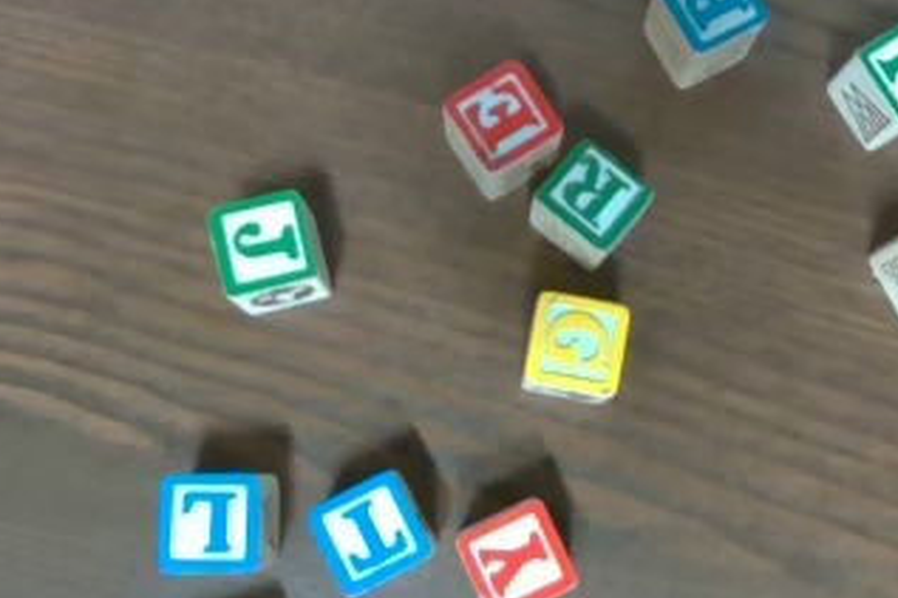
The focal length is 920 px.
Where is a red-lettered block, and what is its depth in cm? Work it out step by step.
Position in the image: (516, 556)
Edges: (471, 582), (559, 541)
Span in the image = sqrt((559 - 471)**2 + (582 - 541)**2) = 97 px
Actual span ~ 3.0 cm
Distance = focal length * actual span / span in the image = 920 * 3.0 / 97 = 28.5 cm
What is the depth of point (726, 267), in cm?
33.2
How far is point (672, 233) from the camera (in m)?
0.332
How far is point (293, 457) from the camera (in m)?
0.314
